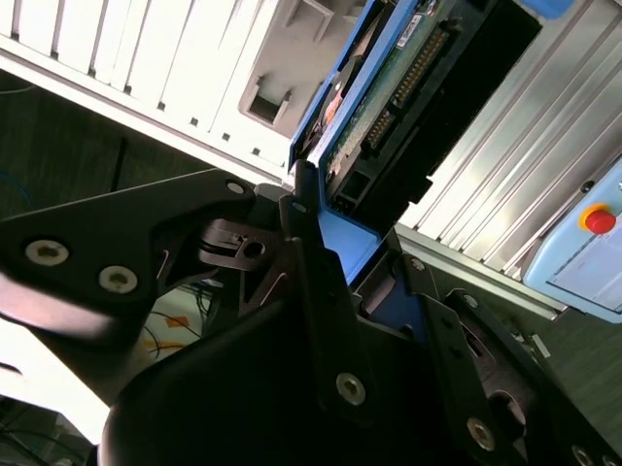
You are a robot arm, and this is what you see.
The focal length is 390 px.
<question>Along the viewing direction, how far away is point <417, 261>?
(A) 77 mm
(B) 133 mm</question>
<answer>B</answer>
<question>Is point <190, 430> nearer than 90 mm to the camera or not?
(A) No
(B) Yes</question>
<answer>B</answer>
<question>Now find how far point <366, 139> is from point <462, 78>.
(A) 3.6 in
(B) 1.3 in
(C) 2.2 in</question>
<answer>B</answer>
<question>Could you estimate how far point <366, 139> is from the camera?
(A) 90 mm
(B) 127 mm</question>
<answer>B</answer>
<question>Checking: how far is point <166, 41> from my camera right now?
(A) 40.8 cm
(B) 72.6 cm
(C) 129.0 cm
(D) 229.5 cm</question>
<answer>A</answer>
